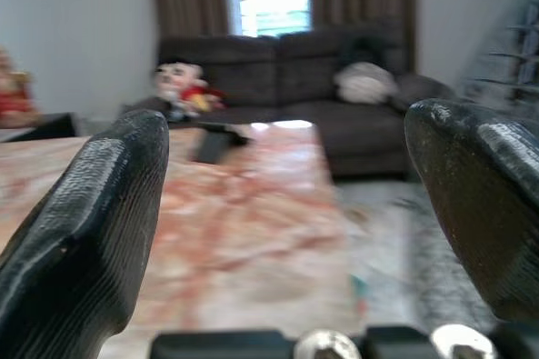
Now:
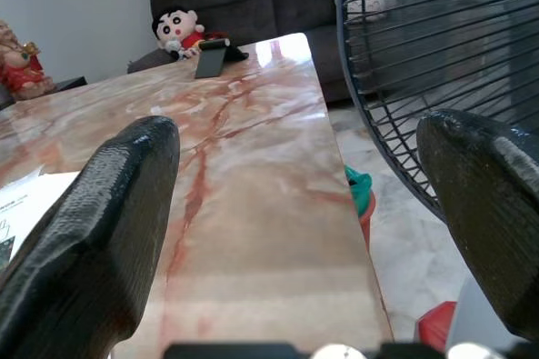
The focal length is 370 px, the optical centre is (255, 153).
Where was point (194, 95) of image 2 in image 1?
[188, 187]
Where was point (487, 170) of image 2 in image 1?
on the gripper
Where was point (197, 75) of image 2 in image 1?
[195, 158]
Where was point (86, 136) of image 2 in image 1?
hidden
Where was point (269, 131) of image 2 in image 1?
[274, 271]
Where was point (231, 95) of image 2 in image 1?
[230, 198]
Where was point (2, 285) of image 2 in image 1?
on the gripper
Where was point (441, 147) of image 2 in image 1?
on the gripper
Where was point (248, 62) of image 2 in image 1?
[251, 149]
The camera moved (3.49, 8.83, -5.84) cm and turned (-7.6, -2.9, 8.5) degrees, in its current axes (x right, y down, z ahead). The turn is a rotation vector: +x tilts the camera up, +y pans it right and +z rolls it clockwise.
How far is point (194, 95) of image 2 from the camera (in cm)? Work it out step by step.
Same point in image 1: (188, 187)
Lens distortion: small
With the camera's turn undone = (188, 187) rotated by (7.6, 2.9, -8.5) degrees = (209, 146)
Disparity in y = 146 - 95 = 51 px
Pixels from centre = 146 - 153 = -7 px
Depth = (focal length × move down - pixels from centre × move ahead) / disparity = (370 × 8.83 - (-7) × (-5.84)) / 51 = (3267.1 - 40.88) / 51 = 3226.22 / 51 = 63.3 cm
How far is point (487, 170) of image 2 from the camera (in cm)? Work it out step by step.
Same point in image 1: it moves with the camera, so can't triangulate
Depth ≈ 6.9 cm
